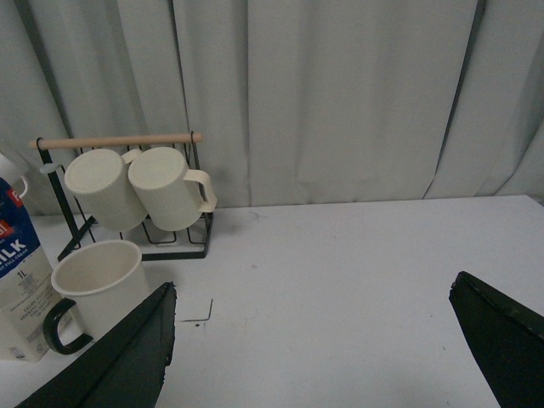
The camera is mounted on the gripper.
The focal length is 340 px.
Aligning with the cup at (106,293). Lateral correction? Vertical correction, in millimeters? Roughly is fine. left: 182 mm; down: 184 mm
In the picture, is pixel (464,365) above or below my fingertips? below
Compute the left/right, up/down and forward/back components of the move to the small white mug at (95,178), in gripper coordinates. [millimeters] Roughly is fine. left: 232 mm; down: 110 mm; forward: 311 mm
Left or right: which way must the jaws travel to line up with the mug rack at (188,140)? left
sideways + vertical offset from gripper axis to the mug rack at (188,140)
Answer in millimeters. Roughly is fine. left: 131 mm; down: 91 mm
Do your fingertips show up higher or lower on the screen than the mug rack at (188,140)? lower
